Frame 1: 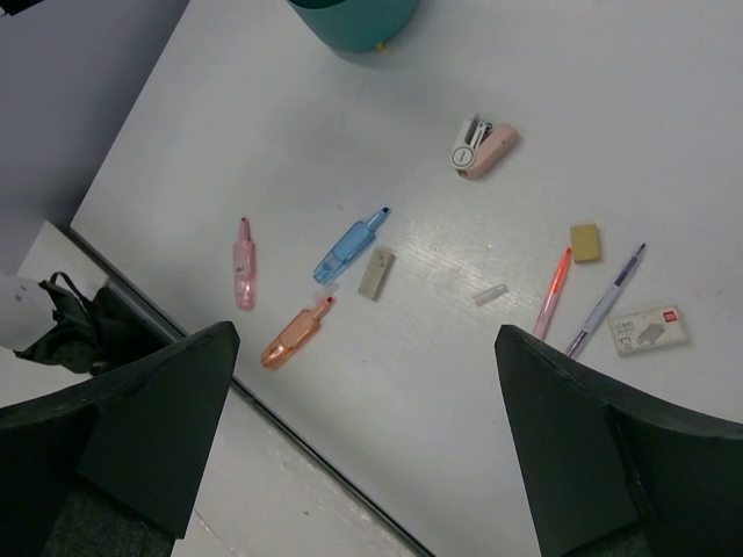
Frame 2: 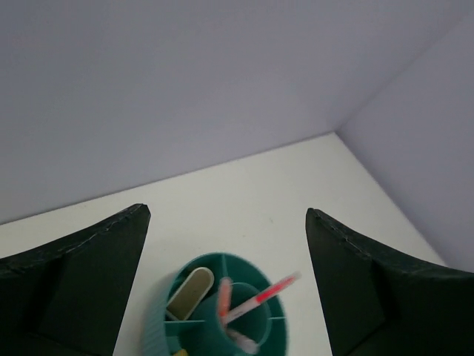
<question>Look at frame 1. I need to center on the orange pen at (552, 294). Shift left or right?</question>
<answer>right</answer>
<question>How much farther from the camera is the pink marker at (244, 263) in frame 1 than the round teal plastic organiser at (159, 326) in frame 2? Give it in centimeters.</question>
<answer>29.2 cm</answer>
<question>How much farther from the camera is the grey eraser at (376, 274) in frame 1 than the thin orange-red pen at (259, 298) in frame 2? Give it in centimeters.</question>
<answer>18.9 cm</answer>
